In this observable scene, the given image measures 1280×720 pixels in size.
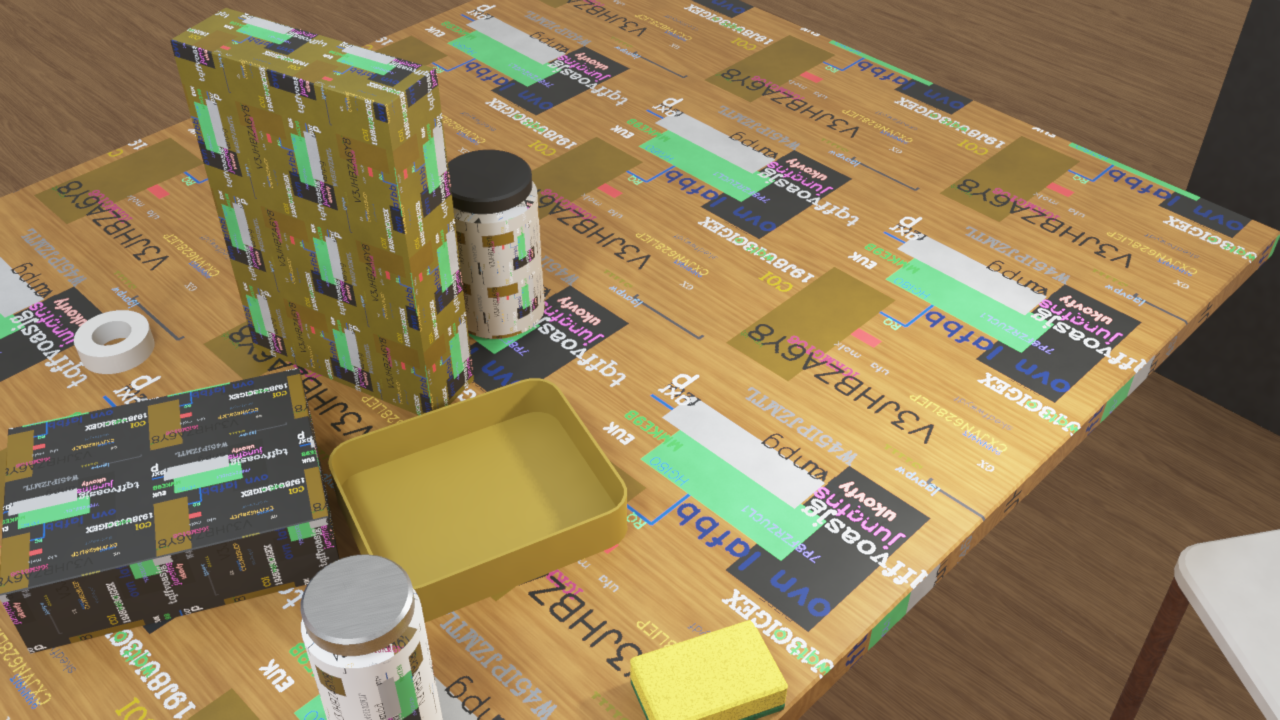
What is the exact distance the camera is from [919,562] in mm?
892

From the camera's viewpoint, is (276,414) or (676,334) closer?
(276,414)

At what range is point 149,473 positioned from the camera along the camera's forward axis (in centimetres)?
86.9

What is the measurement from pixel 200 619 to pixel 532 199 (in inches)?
15.78

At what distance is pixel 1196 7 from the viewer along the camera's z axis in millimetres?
3584

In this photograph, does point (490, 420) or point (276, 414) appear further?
point (490, 420)

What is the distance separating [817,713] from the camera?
1.880 metres

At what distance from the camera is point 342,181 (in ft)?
2.862

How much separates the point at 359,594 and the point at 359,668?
1.56 inches

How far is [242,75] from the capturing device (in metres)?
0.857

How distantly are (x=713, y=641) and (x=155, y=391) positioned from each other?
1.687 feet

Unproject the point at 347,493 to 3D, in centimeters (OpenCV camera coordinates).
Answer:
(-21.8, 9.9, 93.7)

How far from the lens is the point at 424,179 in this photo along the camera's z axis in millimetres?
873

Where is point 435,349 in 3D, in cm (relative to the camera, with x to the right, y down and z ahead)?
(-15.6, -0.8, 96.1)

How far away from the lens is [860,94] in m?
1.374

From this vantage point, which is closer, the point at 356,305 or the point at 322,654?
the point at 322,654

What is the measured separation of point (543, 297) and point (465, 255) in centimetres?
9.8

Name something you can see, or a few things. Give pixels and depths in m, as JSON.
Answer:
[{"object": "sponge", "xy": [710, 678], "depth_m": 0.790}, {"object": "jar", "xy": [497, 242], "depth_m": 0.997}]
